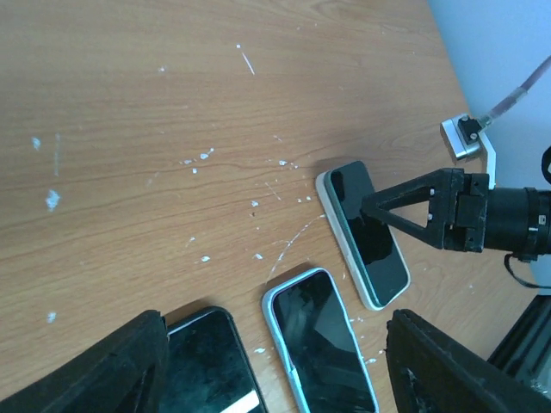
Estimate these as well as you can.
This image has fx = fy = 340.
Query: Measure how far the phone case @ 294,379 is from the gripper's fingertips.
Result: From the end effector fingertips to the phone case @ 294,379 it is 7.8 in.
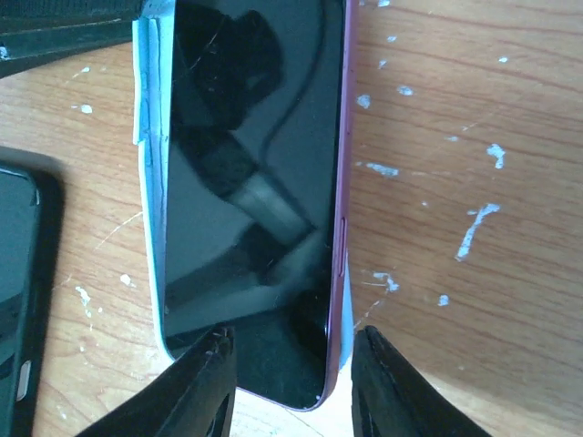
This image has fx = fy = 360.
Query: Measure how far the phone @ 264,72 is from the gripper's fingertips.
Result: From the end effector fingertips to the phone @ 264,72 it is 3.3 in.
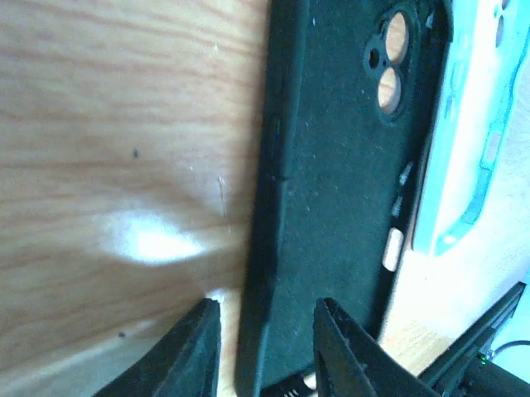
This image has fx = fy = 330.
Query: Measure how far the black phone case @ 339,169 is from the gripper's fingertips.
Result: From the end effector fingertips to the black phone case @ 339,169 it is 2.1 in.
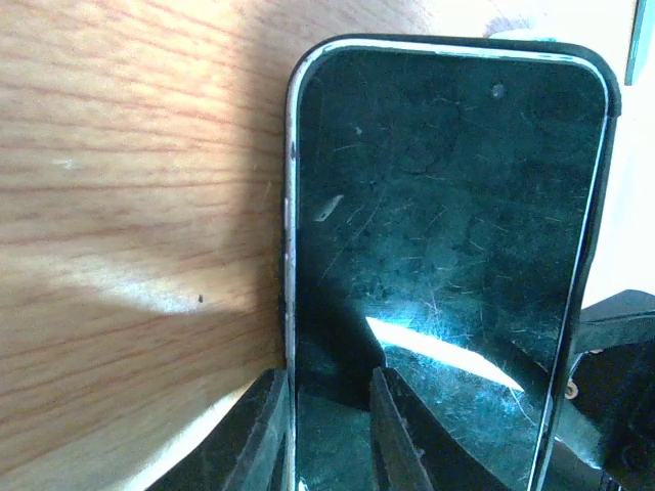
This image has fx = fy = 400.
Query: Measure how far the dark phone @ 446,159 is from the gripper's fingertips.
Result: From the end effector fingertips to the dark phone @ 446,159 it is 2.4 in.
